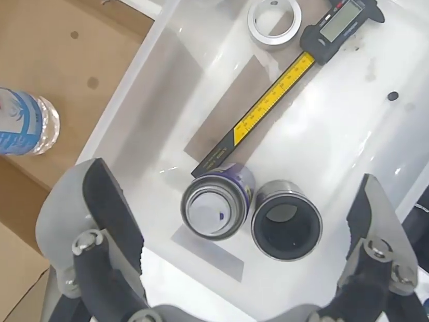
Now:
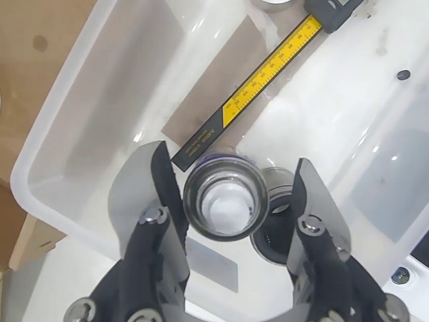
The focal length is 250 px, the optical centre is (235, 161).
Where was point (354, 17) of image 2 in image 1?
[344, 50]
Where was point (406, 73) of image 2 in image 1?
[395, 94]
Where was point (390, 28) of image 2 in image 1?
[377, 57]
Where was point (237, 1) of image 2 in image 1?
[245, 45]
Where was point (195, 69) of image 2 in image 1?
[211, 99]
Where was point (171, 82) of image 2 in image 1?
[192, 110]
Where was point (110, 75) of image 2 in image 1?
[144, 103]
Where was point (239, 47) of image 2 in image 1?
[247, 80]
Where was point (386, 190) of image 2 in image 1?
hidden
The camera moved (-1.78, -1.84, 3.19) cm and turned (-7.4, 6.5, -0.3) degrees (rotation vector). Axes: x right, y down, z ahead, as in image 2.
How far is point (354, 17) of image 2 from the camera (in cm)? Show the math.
In image 1: (344, 50)
Lens distortion: too large to triangulate
Estimated depth ≈ 19.6 cm
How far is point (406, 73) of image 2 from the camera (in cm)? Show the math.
In image 1: (395, 94)
Lens distortion: too large to triangulate
Estimated depth ≈ 20.2 cm
